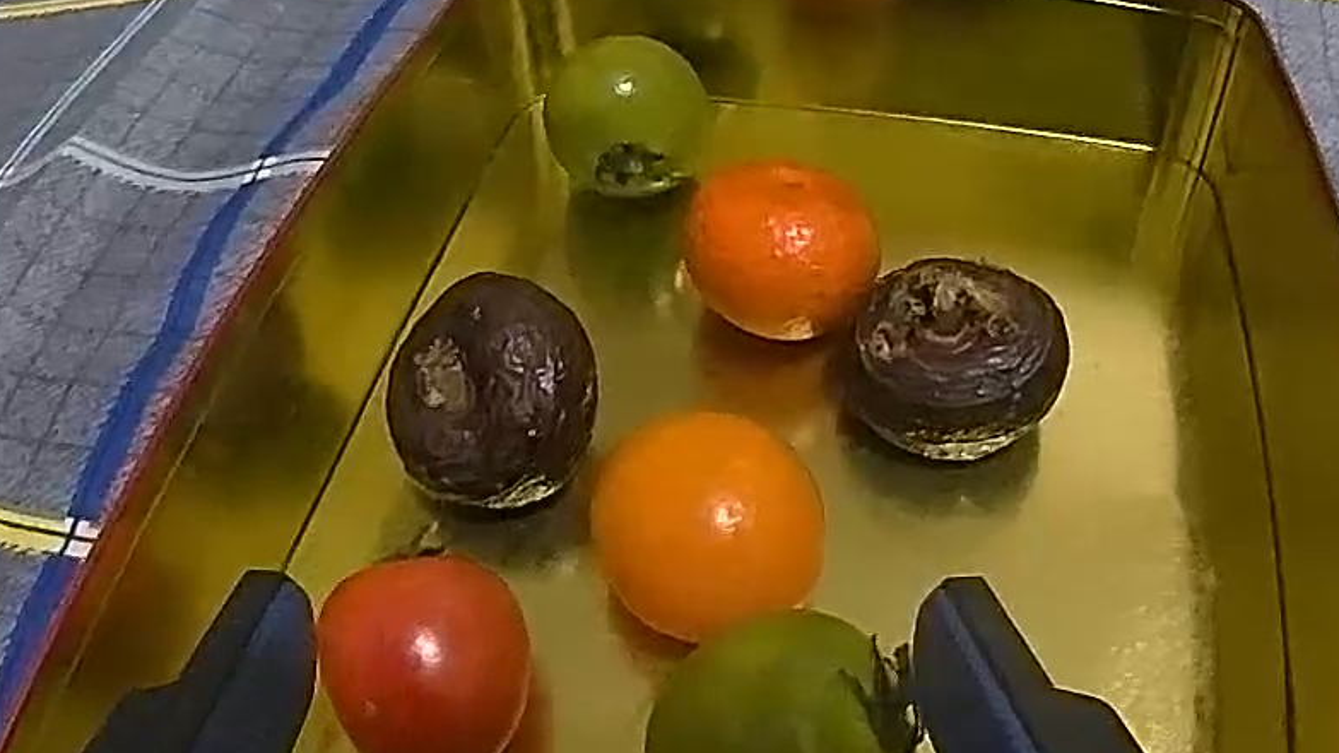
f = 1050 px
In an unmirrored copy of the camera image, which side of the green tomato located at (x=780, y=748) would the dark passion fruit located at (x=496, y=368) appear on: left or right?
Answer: left
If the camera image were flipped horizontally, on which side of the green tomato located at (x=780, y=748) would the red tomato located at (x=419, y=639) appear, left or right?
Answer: right
